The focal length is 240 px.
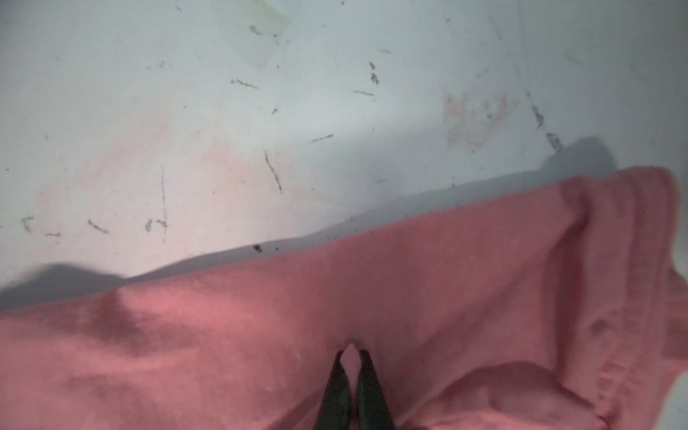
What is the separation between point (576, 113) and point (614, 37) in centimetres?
3.5

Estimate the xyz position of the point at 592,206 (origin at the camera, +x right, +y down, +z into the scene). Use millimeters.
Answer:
(86, -6, 85)

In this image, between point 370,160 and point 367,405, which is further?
point 370,160

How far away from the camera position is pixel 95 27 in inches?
4.07

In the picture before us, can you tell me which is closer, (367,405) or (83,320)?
(367,405)

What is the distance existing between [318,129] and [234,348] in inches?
3.53

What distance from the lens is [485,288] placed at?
3.58 inches

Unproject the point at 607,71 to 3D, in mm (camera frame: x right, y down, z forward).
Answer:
(111, -61, 103)

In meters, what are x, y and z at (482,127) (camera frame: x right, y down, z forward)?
(0.057, -0.038, 0.103)

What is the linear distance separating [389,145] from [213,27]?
0.089 m

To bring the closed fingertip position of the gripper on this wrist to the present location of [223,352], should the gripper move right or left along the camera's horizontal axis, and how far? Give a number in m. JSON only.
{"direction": "left", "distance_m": 0.048}

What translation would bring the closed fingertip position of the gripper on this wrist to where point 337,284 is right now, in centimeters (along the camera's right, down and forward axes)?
(-0.3, -2.8, 0.1)

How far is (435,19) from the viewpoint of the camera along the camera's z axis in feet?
0.340

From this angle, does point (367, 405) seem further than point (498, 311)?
No

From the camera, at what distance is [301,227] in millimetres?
103

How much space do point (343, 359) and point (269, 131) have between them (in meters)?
0.090

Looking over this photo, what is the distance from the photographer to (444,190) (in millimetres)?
103

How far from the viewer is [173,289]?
93 mm

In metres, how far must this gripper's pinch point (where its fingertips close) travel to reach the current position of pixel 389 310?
0.025

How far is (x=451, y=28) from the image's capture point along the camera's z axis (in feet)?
0.339

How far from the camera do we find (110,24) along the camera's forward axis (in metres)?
0.103

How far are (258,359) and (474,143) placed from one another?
12.1 cm

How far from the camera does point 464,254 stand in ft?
0.299

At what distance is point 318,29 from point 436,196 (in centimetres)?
8.4
